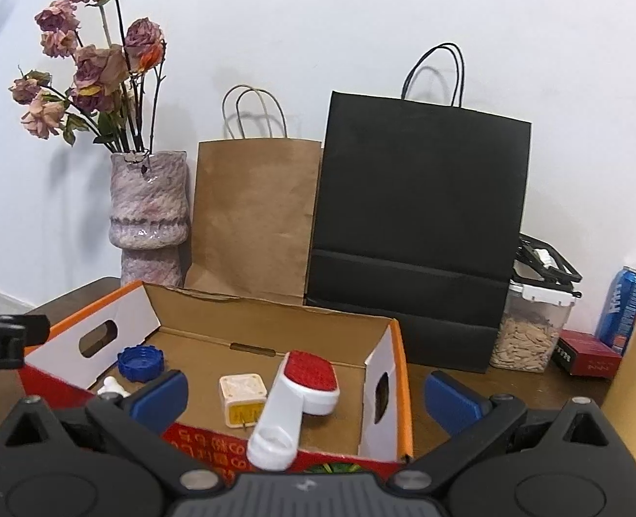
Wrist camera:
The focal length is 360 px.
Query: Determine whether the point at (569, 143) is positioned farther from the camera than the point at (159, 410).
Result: Yes.
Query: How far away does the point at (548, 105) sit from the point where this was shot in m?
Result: 0.436
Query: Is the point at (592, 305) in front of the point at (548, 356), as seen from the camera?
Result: No.
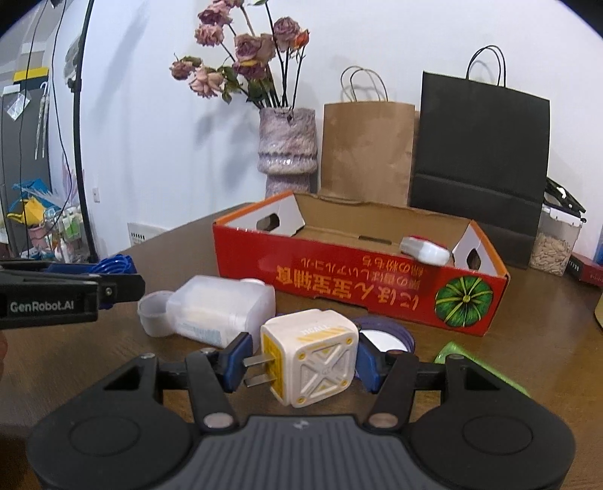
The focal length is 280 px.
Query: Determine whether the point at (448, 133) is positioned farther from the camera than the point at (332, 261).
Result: Yes.
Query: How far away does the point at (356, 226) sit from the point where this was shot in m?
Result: 0.482
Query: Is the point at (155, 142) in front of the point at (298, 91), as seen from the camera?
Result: No.
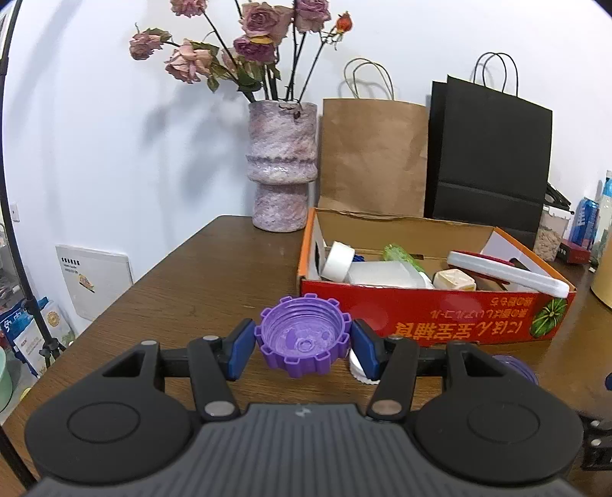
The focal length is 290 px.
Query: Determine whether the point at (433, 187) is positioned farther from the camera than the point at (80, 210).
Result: No.
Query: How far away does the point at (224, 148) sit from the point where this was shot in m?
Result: 0.586
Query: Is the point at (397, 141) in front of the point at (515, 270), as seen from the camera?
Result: No.
